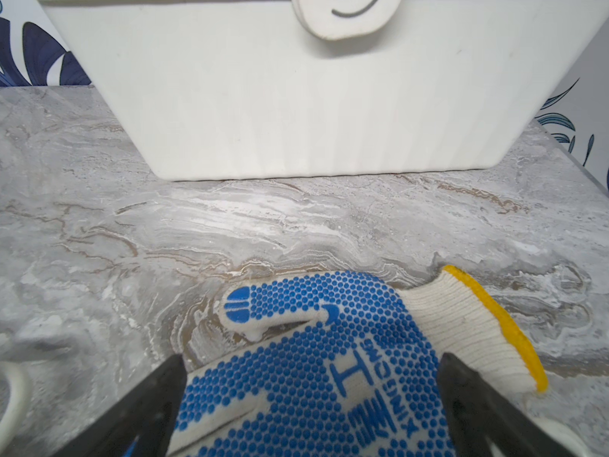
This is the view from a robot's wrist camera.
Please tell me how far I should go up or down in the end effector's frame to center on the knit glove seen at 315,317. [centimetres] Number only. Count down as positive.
2.7
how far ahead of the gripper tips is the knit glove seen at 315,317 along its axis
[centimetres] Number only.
5.2
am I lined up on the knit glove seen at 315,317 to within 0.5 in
No.
